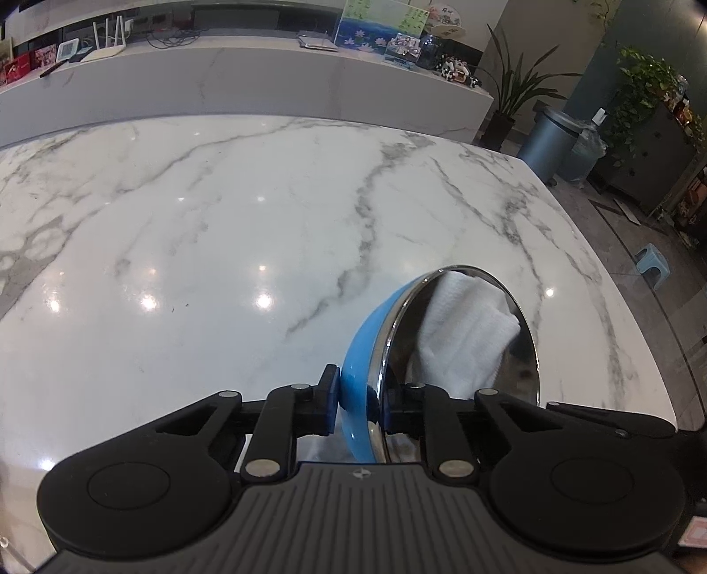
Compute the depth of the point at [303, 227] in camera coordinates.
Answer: About 30.0 centimeters.
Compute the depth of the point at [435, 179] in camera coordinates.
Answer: About 41.9 centimeters.
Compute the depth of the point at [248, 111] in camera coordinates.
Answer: About 119.1 centimeters.
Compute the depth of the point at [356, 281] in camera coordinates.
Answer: About 27.9 centimeters.
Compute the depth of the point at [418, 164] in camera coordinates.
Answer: About 43.5 centimeters.
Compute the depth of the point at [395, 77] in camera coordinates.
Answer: About 120.2 centimeters.
